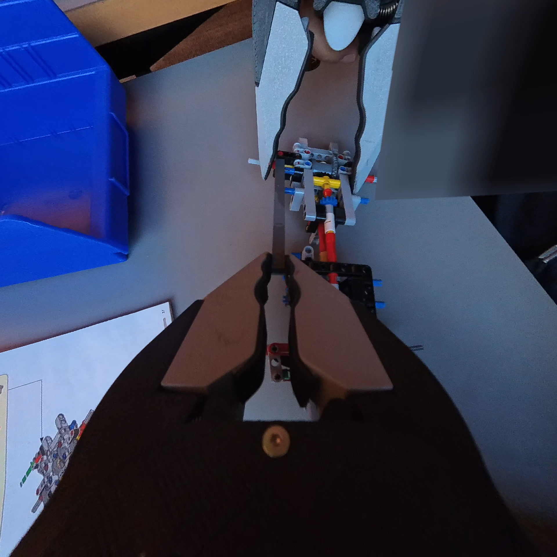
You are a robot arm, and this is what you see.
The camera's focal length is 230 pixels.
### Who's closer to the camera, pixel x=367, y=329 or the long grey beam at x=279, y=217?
pixel x=367, y=329

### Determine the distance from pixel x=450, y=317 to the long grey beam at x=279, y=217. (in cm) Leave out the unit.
17.0

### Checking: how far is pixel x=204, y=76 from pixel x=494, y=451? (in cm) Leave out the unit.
47.8

